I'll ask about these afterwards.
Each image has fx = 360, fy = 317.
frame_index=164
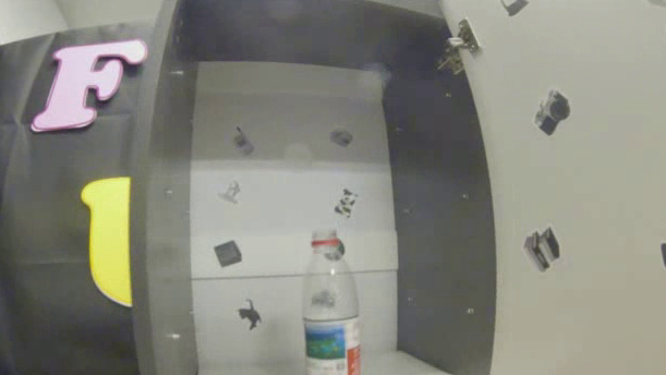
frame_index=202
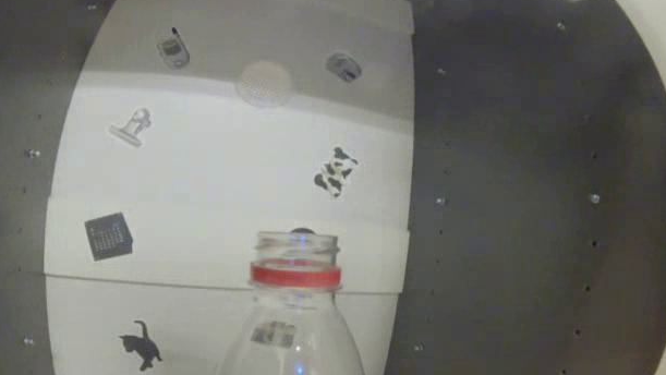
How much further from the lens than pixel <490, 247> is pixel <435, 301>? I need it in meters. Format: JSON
{"answer_m": 0.041}
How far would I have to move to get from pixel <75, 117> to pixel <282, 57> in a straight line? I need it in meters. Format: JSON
{"answer_m": 0.217}
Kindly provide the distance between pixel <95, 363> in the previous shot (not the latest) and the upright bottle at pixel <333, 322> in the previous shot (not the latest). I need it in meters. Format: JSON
{"answer_m": 0.552}
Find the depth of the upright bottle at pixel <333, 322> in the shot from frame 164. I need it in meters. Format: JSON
{"answer_m": 0.330}
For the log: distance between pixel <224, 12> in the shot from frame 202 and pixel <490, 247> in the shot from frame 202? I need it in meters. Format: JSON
{"answer_m": 0.372}
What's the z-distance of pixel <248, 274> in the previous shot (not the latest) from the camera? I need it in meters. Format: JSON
{"answer_m": 0.528}
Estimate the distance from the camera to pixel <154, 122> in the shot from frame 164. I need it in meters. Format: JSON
{"answer_m": 0.261}
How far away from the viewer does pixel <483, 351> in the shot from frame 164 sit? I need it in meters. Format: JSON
{"answer_m": 0.349}
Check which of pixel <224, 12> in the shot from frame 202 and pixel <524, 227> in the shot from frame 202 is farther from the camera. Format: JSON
{"answer": "pixel <224, 12> in the shot from frame 202"}
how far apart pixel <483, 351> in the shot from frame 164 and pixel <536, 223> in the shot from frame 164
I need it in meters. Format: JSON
{"answer_m": 0.190}
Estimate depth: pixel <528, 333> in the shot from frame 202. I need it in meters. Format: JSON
{"answer_m": 0.200}
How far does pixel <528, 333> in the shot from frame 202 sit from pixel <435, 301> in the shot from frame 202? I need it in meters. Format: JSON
{"answer_m": 0.110}
